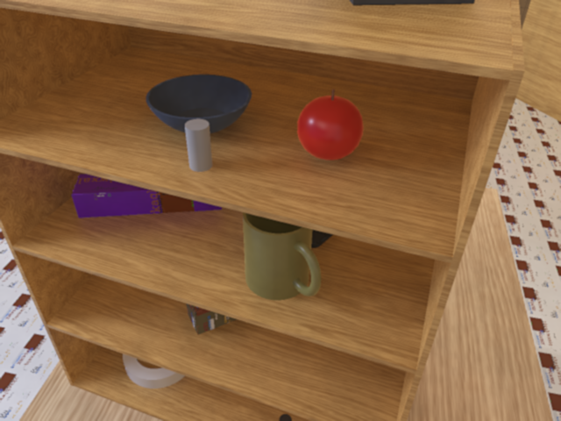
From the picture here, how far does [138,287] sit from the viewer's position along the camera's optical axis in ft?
1.783

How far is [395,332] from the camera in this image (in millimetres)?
494

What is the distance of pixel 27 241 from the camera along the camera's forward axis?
1.953 feet

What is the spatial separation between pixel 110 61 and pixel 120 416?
1.719 ft

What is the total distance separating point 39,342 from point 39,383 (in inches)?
7.28

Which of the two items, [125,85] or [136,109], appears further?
[125,85]

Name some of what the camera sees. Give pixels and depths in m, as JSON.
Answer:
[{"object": "bowl", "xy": [199, 100], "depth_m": 0.556}, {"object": "mug", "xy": [279, 259], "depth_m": 0.488}, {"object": "cylinder", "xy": [198, 145], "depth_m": 0.439}]

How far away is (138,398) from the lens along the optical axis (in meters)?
0.752

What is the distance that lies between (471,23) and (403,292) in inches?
11.65

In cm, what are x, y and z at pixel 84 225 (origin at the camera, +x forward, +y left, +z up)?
(62.1, 25.2, -2.0)

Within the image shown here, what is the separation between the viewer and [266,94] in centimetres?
59.5

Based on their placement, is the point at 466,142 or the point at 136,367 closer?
the point at 466,142

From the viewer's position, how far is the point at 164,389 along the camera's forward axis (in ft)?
2.508

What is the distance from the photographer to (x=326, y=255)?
22.97 inches

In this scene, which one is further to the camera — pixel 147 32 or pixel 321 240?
pixel 147 32

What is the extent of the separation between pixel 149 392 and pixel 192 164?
0.467 metres

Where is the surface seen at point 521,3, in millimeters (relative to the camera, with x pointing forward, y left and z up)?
(1216, -607, 520)

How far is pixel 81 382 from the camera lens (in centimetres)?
77.2
